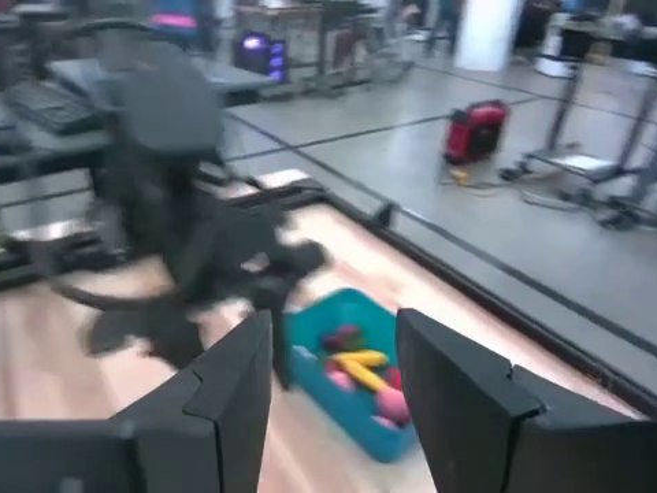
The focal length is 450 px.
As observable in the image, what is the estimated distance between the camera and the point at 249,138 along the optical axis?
3903 mm

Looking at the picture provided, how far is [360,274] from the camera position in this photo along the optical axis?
0.712m

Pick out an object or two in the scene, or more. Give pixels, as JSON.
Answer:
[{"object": "tupperware", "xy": [349, 377]}]

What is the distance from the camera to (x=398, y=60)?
565.3 centimetres

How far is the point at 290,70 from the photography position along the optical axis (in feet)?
16.934

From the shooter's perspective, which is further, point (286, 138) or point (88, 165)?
point (286, 138)

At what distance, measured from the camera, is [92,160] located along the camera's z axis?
3.186ft

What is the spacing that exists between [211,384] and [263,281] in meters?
0.266

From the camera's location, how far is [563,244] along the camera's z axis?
2.680 meters

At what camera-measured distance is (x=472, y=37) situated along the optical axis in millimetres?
5537

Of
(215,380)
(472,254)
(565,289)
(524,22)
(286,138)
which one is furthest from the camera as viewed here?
(524,22)

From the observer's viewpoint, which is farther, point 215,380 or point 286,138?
point 286,138

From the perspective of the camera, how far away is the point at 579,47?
9.654 ft

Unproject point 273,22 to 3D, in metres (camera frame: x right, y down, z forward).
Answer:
(-0.638, -2.539, 4.991)

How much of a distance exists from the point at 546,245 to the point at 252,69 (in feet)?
12.584

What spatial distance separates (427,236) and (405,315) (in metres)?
2.624

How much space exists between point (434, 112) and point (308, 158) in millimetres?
1874

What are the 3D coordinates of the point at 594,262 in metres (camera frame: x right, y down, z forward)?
(1.453, 0.087, 2.542)
